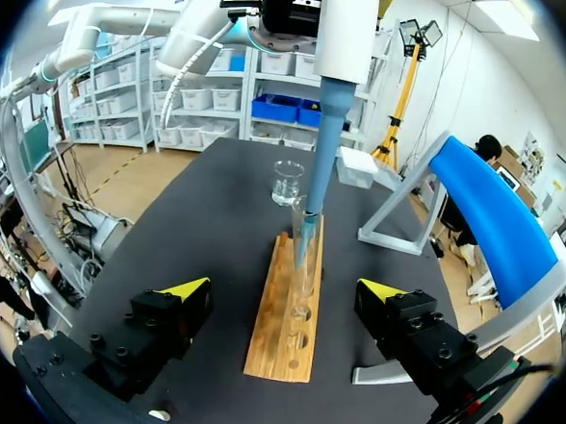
Am I right that the white tip box at (357, 167) is closer to the camera than the rack at (283, 336), or not? -> no
Find the depth of the spot at (147, 92). Use centimeters. Round it. -> 187
If I'm looking through this camera, how far away is the spot at (211, 116)? Use centimeters. Round it. -> 211
Report the depth value at the spot at (216, 277). Use centimeters. Round it. -> 30
What distance separates the spot at (325, 141) from the camera? Use centimeters. Round it. -> 10
